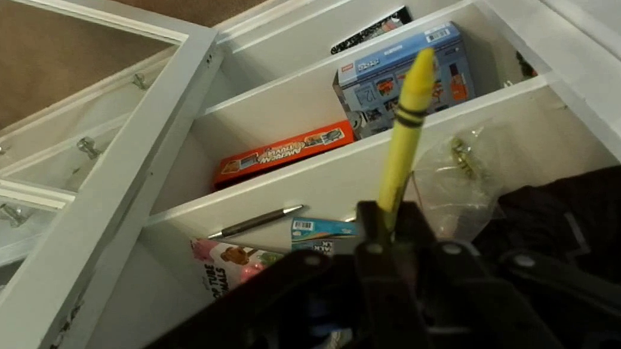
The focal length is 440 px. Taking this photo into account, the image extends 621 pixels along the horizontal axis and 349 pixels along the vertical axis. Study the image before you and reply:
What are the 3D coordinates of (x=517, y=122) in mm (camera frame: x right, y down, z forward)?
(219, -55, 466)

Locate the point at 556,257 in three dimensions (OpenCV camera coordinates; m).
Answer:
(0.260, 0.088, 0.465)

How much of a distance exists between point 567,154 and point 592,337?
1.460ft

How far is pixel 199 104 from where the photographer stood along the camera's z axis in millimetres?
837

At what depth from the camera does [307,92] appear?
0.763m

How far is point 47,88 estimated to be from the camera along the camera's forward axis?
47.55 inches

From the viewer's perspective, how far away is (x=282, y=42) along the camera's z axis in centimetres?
101.5

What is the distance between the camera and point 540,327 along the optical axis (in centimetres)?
8.9

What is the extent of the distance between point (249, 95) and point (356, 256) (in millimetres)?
680

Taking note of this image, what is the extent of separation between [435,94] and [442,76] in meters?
0.031

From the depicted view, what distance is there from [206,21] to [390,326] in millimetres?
1121

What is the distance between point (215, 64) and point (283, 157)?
33.8 cm

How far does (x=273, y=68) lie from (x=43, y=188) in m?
0.649

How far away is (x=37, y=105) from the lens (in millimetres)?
1241

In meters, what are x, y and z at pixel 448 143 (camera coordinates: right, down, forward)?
(0.149, -0.034, 0.477)

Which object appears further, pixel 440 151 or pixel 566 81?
pixel 440 151

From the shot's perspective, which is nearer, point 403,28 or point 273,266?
point 273,266

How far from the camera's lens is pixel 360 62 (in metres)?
0.708

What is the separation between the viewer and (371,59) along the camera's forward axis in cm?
70.2

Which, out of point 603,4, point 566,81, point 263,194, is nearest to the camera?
point 566,81

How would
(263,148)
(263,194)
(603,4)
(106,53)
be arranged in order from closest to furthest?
(603,4), (263,194), (263,148), (106,53)

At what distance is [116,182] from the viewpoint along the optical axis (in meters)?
0.544
